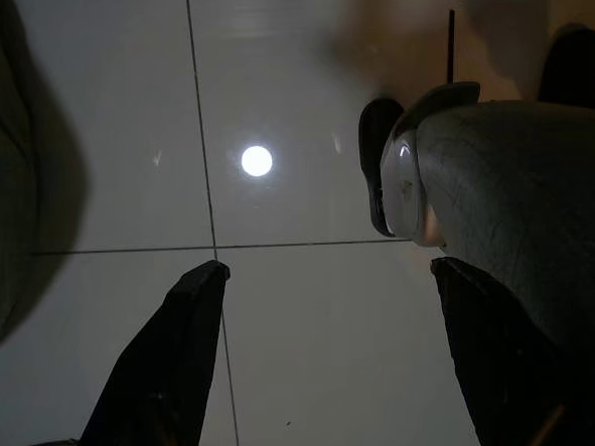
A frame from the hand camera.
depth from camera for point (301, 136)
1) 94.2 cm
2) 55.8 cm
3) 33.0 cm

2)

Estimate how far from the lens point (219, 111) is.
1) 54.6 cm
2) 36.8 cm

1)

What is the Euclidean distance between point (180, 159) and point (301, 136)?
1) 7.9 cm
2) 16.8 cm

2)

